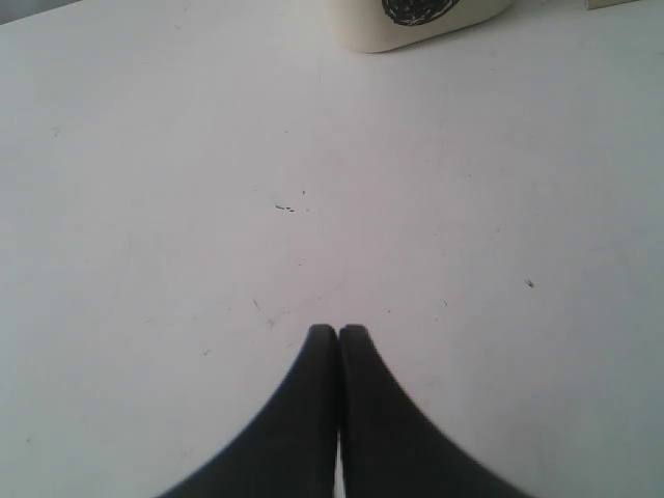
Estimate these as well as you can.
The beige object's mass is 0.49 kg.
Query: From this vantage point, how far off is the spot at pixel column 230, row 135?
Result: Maybe 38.8 centimeters.
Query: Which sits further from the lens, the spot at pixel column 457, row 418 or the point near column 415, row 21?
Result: It's the point near column 415, row 21.
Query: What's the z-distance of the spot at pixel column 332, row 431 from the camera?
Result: About 7.9 centimeters from the camera.
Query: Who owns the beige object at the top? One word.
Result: Unknown
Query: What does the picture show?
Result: A black gripper points over a scuffed, whitish surface, with a rounded beige object bearing a black patterned patch partly visible at the top edge and a small bit of something brownish in the top right corner.
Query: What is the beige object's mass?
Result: The beige object's mass is 0.49 kg.
